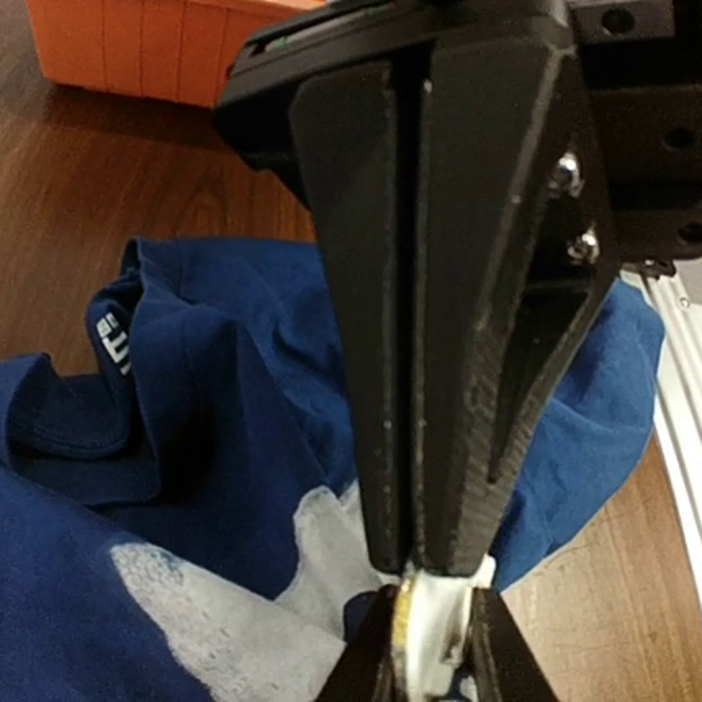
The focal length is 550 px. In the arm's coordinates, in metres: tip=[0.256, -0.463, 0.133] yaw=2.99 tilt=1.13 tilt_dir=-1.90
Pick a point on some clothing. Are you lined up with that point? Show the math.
Clothing: pixel (35, 539)
Spot straight below the gripper: (438, 610)
Gap right in the picture ≈ -0.097 m
Gap up in the picture ≈ 0.010 m
Picture right, in the arm's axes = (cos(yaw), sin(yaw)) = (cos(2.99), sin(2.99)) = (-0.989, 0.151)
Picture up, in the arm's axes = (-sin(yaw), cos(yaw)) = (-0.151, -0.989)
Move = gap right × picture right + gap up × picture up = -0.097 × (-0.989, 0.151) + 0.010 × (-0.151, -0.989) = (0.094, -0.025) m
Target = tip + move = (0.256, -0.463) + (0.094, -0.025) = (0.350, -0.488) m
Length of the move = √(0.094² + (-0.025)²) = 0.097 m
Lined up (within 0.02 m)? 0.097 ≥ 0.02, so no
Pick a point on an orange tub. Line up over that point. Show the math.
Orange tub: pixel (144, 5)
Spot straight below the gripper: (438, 610)
Gap right in the picture ≈ -0.163 m
Gap up in the picture ≈ 0.271 m
Picture right, in the arm's axes = (cos(yaw), sin(yaw)) = (cos(2.99), sin(2.99)) = (-0.989, 0.151)
Picture up, in the arm's axes = (-sin(yaw), cos(yaw)) = (-0.151, -0.989)
Move = gap right × picture right + gap up × picture up = -0.163 × (-0.989, 0.151) + 0.271 × (-0.151, -0.989) = (0.120, -0.293) m
Target = tip + move = (0.256, -0.463) + (0.120, -0.293) = (0.376, -0.756) m
Length of the move = √(0.120² + (-0.293)²) = 0.317 m
Lined up before the move (within 0.02 m)? 0.317 ≥ 0.02, so no
